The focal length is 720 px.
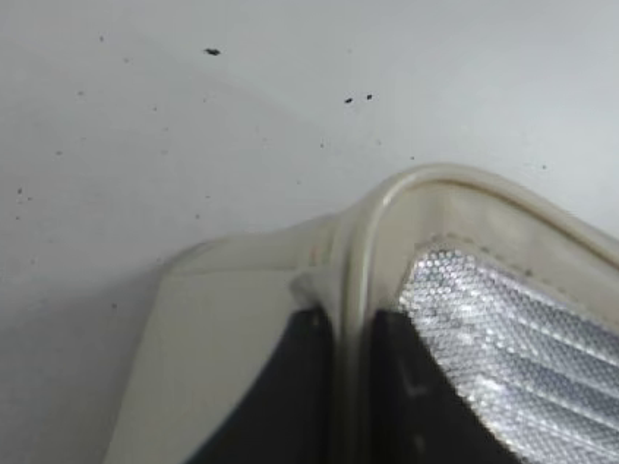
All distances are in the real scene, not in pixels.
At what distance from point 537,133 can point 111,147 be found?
0.18m

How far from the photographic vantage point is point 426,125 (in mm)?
284

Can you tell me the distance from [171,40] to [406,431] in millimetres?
196

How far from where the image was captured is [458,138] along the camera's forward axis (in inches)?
11.38

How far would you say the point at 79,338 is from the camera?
0.23m

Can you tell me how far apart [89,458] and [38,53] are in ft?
0.42

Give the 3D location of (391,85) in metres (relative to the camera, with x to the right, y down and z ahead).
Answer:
(0.032, -0.058, 0.279)

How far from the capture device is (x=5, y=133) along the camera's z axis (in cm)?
22.7

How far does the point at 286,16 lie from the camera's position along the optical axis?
0.27 meters

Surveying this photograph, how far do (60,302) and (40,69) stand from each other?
2.93 inches

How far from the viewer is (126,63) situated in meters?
0.24

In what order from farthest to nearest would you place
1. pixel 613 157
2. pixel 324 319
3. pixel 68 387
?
pixel 613 157 → pixel 68 387 → pixel 324 319

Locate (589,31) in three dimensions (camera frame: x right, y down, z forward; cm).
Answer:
(12.8, -9.1, 32.0)

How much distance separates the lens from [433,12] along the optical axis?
0.950 feet

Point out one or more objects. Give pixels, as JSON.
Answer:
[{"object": "mesh", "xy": [596, 388]}]

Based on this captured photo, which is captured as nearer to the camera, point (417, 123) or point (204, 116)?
point (204, 116)

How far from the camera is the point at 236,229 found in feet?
0.83

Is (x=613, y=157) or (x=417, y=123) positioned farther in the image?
(x=613, y=157)
